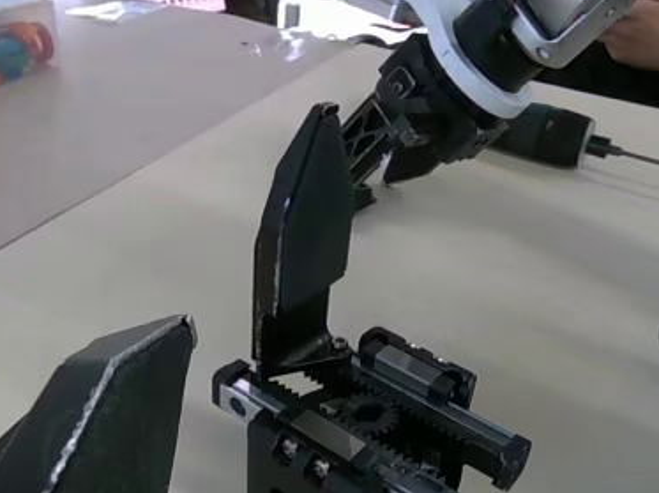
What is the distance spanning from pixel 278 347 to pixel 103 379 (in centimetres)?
11.1

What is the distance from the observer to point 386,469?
167mm

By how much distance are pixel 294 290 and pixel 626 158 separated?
42.3cm

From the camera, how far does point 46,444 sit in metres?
0.067

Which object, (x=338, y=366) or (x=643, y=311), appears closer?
(x=338, y=366)

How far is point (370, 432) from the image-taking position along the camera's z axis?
0.180m

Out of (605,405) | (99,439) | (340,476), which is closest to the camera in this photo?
(99,439)

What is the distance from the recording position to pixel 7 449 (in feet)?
0.219

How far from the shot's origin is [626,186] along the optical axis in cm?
47.5

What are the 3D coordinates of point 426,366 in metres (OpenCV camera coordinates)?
(0.027, 0.033, 0.192)

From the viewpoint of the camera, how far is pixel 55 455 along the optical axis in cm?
6.5

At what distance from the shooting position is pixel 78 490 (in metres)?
0.066

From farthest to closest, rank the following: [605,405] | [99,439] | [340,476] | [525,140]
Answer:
1. [525,140]
2. [605,405]
3. [340,476]
4. [99,439]

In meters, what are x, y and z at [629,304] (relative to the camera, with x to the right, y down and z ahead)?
(0.151, 0.029, 0.341)

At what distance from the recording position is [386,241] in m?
0.367

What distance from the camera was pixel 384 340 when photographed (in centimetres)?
20.3

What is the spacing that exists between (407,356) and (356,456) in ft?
0.126

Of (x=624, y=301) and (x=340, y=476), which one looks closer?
(x=340, y=476)

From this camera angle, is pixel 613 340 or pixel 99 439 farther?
pixel 613 340

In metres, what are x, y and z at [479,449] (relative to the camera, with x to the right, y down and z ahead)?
(0.039, 0.053, 0.176)

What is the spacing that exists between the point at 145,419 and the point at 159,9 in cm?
74.6

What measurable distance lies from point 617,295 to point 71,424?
1.077 feet
